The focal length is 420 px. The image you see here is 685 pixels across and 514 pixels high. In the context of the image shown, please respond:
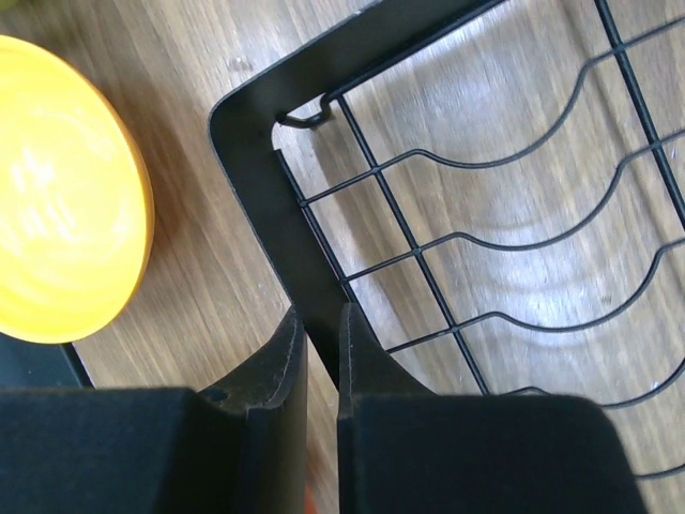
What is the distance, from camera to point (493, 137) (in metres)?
0.173

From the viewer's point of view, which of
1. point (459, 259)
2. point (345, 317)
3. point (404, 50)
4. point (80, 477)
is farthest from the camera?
point (459, 259)

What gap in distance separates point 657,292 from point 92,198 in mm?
256

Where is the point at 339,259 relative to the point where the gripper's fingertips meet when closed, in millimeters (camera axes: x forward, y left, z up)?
(51, -3, 19)

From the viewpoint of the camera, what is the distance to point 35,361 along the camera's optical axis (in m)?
0.259

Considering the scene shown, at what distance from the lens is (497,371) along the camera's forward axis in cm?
19.7

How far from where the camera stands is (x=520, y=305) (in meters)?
0.187

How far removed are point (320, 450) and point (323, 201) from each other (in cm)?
13.6

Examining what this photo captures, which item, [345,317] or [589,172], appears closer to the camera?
[345,317]

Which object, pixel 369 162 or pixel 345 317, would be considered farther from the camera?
pixel 369 162

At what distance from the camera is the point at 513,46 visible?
6.41 inches

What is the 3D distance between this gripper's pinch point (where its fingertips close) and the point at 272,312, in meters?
0.073

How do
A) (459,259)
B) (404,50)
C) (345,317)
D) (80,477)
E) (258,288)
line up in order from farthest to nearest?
(258,288), (459,259), (404,50), (345,317), (80,477)

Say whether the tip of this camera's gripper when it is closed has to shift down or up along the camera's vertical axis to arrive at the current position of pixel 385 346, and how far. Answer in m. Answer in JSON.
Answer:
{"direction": "down", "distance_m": 0.023}

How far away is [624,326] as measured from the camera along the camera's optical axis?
0.180 m

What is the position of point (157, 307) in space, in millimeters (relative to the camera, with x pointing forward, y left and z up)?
(230, 103, -27)

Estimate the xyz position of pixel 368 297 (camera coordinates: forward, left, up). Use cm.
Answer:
(20.1, -1.1, -1.8)

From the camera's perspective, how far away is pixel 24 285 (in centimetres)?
20.4

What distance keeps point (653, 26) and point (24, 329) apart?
0.946 ft

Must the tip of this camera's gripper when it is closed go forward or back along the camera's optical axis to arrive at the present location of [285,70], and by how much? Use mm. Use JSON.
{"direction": "back", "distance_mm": 24}

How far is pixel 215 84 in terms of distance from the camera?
0.192 metres

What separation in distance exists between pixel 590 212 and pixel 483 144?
52 millimetres

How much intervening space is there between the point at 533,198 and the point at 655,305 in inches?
2.70

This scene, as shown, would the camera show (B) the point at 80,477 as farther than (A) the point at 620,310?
No

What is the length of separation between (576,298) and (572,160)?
2.32 inches

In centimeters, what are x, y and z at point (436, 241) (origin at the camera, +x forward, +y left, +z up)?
(18.8, -4.1, 0.8)

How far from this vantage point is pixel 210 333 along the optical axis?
0.742 feet
